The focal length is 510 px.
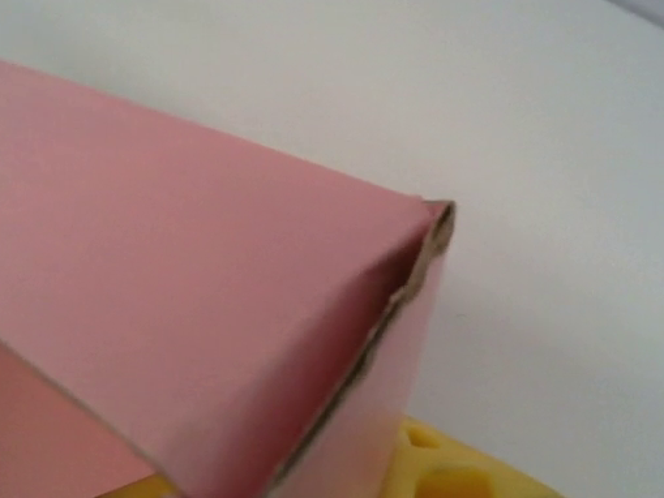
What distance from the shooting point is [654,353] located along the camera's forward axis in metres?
0.259

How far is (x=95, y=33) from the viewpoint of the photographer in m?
0.322

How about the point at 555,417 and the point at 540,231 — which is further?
the point at 540,231

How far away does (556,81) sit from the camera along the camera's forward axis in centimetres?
35.9

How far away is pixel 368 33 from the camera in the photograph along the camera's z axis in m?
0.359

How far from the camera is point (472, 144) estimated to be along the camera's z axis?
0.316 metres

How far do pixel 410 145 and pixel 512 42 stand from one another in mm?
138

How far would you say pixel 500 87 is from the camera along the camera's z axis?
0.348 m

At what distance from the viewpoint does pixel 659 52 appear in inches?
15.46

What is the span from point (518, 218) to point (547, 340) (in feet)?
0.238

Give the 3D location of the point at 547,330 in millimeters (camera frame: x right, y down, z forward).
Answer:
(106, 41, 257)

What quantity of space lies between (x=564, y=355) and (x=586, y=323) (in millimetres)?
24

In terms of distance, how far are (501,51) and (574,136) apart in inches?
3.32

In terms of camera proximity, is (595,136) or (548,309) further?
(595,136)

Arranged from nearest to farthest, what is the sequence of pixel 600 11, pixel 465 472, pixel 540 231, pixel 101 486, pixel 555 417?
pixel 465 472, pixel 101 486, pixel 555 417, pixel 540 231, pixel 600 11

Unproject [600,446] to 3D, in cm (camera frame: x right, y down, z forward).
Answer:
(11.9, 8.8, 23.0)

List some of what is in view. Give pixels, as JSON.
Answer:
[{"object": "folded wall", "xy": [148, 279]}]

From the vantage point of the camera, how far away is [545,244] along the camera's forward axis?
28.5 centimetres
